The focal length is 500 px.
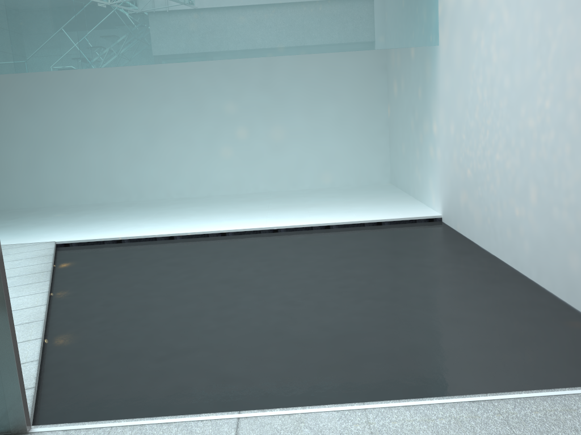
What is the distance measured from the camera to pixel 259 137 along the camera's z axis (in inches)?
273

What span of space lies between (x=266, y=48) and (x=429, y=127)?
5.90 feet

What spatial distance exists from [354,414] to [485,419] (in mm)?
429

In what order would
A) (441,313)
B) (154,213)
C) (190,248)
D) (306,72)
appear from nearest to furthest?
(441,313), (190,248), (154,213), (306,72)

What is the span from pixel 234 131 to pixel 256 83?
0.72 meters

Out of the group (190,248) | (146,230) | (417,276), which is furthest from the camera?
(146,230)

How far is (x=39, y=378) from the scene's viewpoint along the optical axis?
2.27 metres

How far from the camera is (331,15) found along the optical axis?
4501mm

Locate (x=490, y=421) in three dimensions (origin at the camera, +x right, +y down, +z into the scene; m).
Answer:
(0.66, 0.73, 1.65)

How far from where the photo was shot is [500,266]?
11.1 ft

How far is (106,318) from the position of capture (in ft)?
9.60

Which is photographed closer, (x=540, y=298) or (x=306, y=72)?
(x=540, y=298)

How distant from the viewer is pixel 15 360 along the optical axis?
5.62 feet

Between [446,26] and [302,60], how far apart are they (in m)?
2.76

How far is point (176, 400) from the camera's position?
6.61ft

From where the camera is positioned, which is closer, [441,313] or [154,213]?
[441,313]

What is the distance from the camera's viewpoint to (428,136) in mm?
5082

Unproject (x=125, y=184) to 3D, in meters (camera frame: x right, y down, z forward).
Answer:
(-2.31, -0.22, 7.01)

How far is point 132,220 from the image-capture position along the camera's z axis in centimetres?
559

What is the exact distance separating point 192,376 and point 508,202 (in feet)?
7.65

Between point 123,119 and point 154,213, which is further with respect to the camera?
point 123,119

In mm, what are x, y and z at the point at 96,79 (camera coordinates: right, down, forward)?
(-2609, -1633, 6771)

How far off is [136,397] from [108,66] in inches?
132
